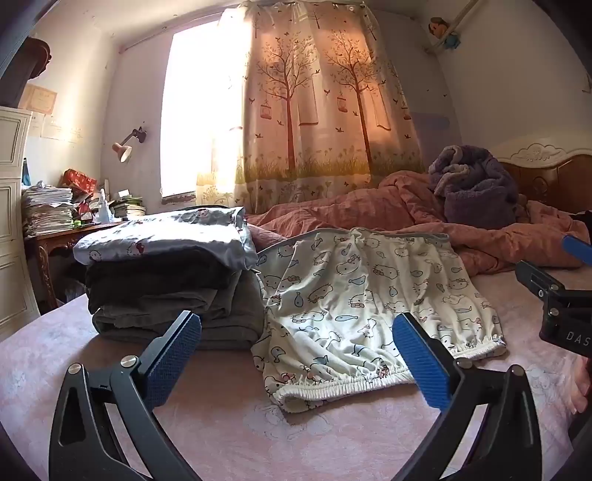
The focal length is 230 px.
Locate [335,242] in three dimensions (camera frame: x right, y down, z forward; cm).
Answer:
(8.6, -1.1, 47.6)

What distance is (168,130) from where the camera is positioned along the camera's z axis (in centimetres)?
124.8

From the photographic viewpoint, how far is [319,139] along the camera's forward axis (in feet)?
4.034

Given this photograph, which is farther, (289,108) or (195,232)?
(289,108)

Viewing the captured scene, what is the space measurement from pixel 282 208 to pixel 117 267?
0.827 meters

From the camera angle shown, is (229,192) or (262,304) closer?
(262,304)

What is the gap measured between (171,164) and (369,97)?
1.406 m

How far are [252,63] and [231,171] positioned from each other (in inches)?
31.31

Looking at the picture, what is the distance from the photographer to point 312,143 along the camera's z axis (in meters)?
1.250

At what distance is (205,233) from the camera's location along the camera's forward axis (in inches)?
12.02

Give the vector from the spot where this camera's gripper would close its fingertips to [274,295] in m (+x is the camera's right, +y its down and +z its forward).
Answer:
(-0.036, 0.049, 0.256)

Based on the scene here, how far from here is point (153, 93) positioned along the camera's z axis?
46.59 inches

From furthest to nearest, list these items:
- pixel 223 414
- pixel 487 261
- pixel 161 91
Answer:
pixel 161 91
pixel 487 261
pixel 223 414

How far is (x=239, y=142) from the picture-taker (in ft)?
3.975

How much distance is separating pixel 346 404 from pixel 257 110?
57.14 inches

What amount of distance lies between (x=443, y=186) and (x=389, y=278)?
54.9 cm

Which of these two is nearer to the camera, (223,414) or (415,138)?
(223,414)

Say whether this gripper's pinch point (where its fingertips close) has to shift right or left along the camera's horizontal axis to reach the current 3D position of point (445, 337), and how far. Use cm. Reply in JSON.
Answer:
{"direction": "right", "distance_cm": 18.5}

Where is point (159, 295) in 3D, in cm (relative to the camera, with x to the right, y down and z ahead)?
(-17.6, 6.3, 25.1)

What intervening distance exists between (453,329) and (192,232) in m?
0.387

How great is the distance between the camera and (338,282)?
15.85 inches

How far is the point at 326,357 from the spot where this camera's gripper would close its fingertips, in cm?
12.8

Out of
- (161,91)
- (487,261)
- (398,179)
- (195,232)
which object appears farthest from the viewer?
(161,91)

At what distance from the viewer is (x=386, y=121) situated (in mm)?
1250

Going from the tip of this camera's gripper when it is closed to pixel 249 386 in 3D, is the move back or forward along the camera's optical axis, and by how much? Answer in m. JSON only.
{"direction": "forward", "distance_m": 0.069}

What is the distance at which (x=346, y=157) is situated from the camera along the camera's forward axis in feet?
3.995

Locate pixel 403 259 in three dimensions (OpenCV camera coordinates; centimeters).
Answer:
(21.5, 2.4, 41.4)
